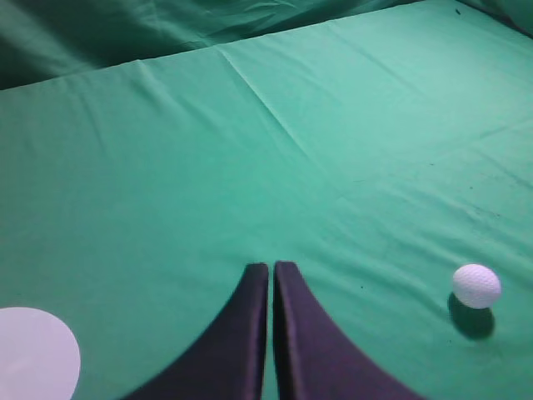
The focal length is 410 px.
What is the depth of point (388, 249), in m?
0.432
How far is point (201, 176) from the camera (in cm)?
48.9
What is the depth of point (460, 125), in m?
0.585
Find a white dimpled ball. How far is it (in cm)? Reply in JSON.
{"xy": [476, 283], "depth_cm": 36.8}
